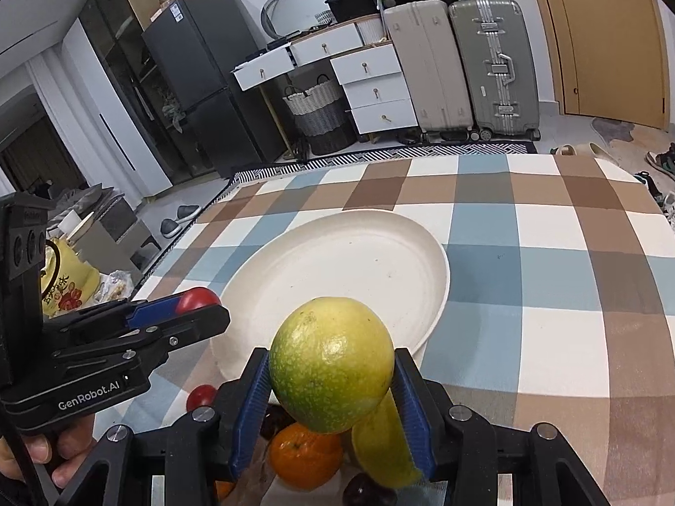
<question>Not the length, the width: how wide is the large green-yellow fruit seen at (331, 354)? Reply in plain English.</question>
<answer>The large green-yellow fruit seen at (331, 354) is roughly 4.9 centimetres across.</answer>
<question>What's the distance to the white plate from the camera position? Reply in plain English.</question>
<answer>In this image, the depth of the white plate is roughly 31.0 centimetres.</answer>
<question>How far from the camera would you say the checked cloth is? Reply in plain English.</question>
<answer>The z-distance from the camera to the checked cloth is 17.6 centimetres.</answer>
